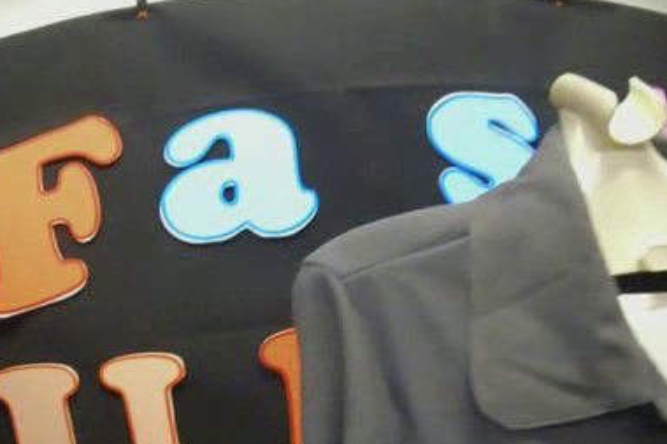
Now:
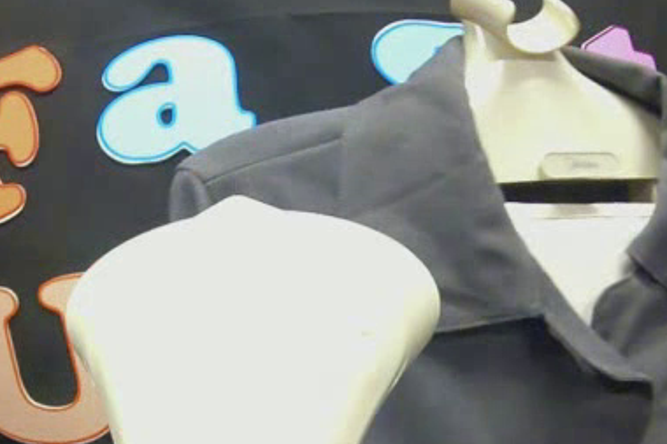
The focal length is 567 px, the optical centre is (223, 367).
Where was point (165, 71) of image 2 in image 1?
[227, 146]
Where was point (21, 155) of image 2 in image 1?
[83, 230]
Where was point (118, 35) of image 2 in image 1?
[178, 108]
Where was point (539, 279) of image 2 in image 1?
[648, 368]
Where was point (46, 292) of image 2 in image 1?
[107, 371]
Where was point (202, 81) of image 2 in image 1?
[264, 158]
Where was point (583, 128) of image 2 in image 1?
out of view
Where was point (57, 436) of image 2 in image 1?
out of view
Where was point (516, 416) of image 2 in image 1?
out of view
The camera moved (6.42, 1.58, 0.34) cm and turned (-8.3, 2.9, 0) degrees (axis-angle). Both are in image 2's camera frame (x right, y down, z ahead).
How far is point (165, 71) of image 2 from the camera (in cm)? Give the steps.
In image 1: (227, 146)
Lens distortion: too large to triangulate
Depth by eye ≈ 89.4 cm
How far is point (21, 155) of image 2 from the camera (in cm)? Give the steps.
In image 1: (83, 230)
Lens distortion: too large to triangulate
Depth by eye ≈ 93.6 cm
